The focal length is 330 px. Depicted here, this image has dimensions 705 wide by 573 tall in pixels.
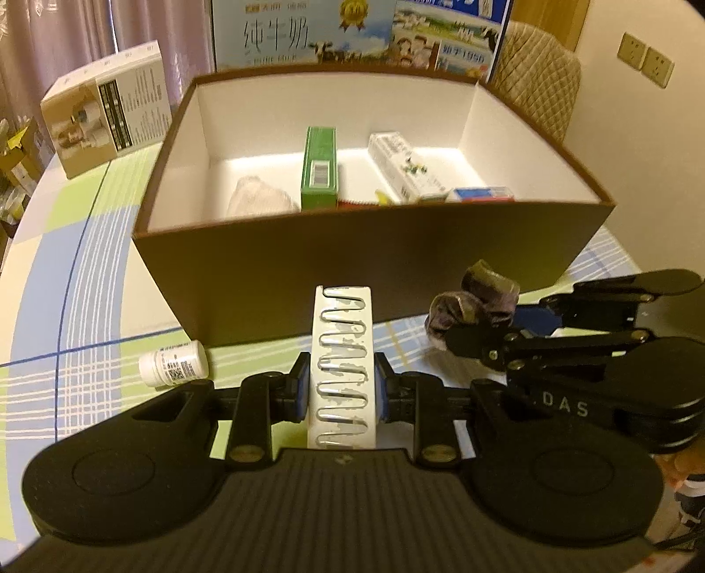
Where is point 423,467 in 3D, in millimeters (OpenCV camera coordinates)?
(16, 38, 58)

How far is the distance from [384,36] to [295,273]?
45.4 cm

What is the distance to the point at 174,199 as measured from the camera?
0.206 m

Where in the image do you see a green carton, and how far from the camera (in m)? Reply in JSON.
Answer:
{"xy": [320, 168], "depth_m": 0.276}

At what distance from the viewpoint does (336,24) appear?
1.208 feet

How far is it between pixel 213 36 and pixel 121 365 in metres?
0.399

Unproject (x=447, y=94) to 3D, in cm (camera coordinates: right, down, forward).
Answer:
(13.0, -23.4, 35.2)

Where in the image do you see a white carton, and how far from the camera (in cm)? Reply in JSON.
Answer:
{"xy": [403, 170], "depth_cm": 33.3}

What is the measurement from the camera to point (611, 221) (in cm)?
71.6

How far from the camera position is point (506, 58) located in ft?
1.778

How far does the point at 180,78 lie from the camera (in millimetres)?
1038

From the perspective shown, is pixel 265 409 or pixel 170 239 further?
pixel 170 239

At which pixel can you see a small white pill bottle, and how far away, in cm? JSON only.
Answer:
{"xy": [173, 364], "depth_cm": 19.5}

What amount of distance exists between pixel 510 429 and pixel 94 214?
0.427 meters

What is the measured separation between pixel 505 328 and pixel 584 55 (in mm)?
1014

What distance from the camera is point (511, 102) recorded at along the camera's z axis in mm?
298

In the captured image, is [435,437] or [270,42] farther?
[270,42]

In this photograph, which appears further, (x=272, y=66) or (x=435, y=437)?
(x=272, y=66)

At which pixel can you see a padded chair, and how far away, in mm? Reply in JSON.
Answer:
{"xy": [536, 84], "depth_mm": 620}

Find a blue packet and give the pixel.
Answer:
(483,194)

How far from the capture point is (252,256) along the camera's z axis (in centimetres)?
16.2

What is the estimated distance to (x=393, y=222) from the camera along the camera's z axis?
16.6 centimetres

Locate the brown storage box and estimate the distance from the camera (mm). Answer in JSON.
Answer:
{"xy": [353, 269], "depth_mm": 191}
